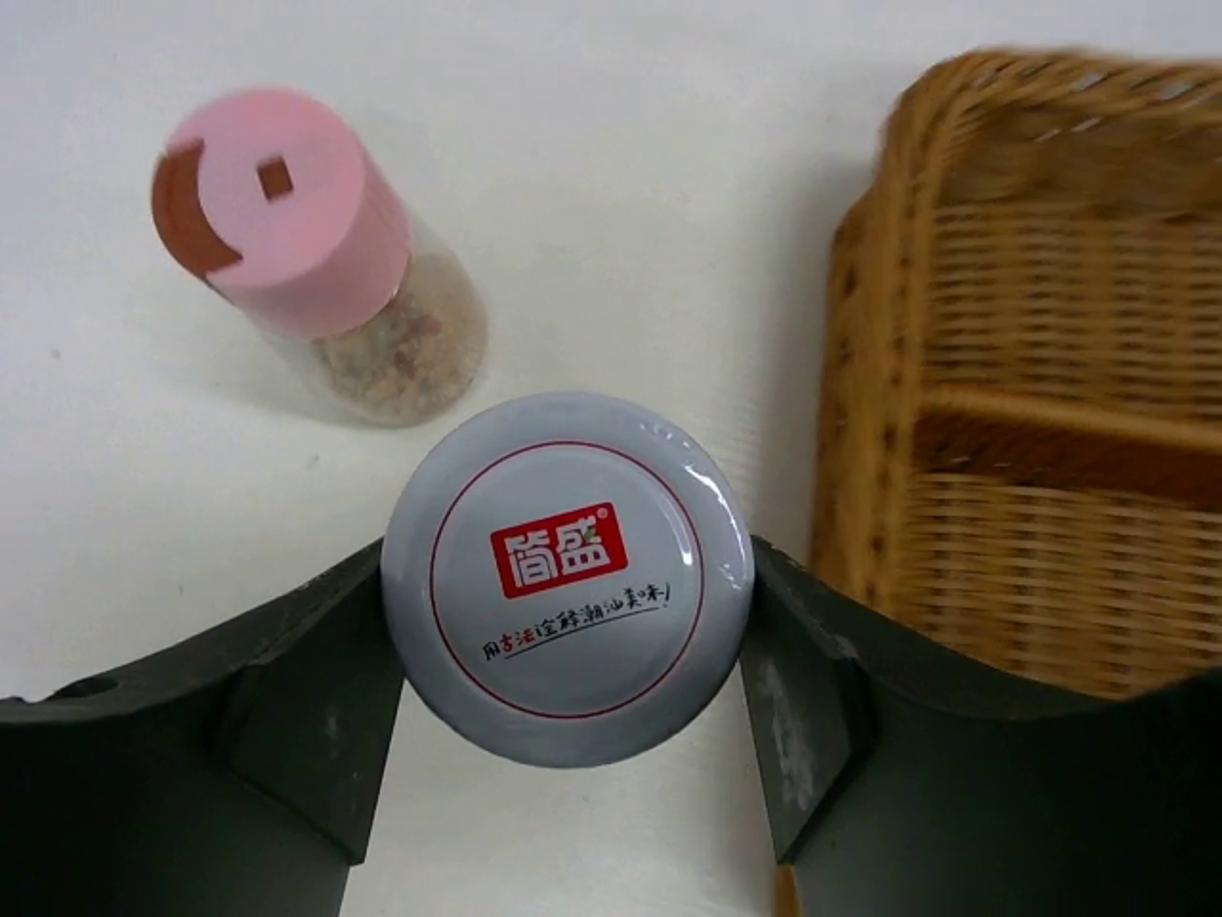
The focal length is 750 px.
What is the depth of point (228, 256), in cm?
15.4
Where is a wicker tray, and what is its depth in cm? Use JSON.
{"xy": [1020, 486], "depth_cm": 24.1}
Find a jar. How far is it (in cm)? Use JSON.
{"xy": [273, 205], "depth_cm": 15.5}
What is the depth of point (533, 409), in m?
0.124
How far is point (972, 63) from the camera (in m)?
0.204
